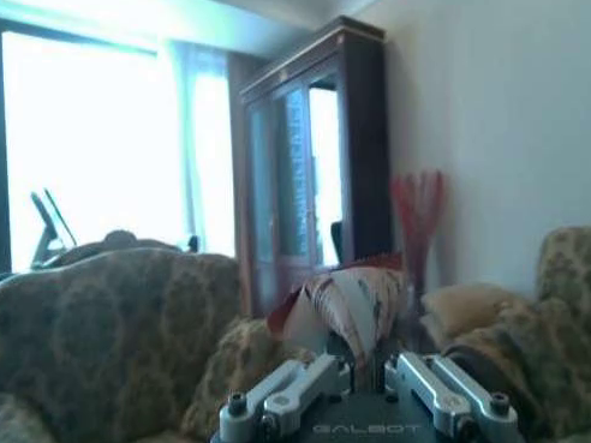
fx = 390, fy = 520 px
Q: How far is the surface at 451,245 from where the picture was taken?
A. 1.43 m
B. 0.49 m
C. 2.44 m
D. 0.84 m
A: C
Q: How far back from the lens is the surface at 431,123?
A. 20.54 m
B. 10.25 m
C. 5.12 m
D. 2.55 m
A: D
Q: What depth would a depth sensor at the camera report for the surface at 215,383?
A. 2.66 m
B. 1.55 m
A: B
